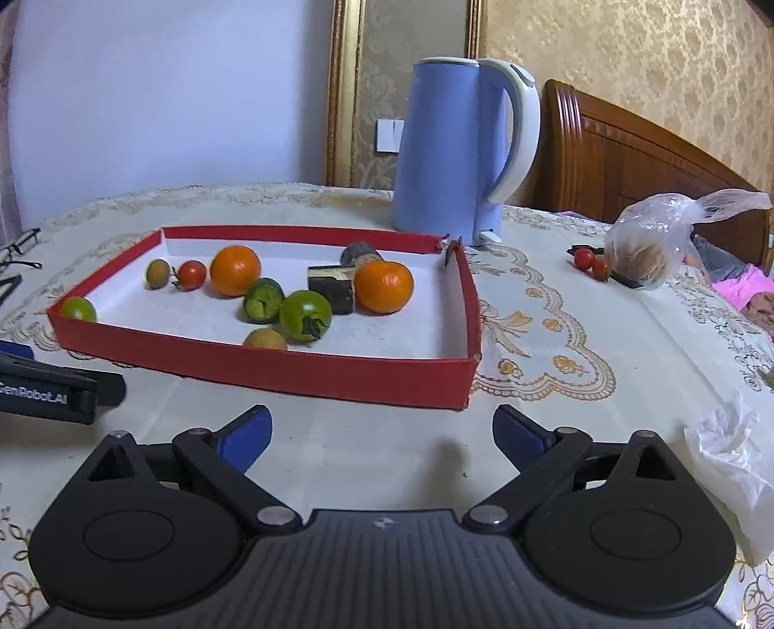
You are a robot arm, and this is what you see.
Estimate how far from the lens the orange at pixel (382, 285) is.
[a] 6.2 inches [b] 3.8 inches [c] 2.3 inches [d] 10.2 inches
[d] 10.2 inches
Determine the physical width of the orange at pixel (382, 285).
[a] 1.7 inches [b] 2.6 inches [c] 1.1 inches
[a] 1.7 inches
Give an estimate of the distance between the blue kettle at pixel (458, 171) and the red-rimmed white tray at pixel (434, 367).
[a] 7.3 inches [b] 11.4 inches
[b] 11.4 inches
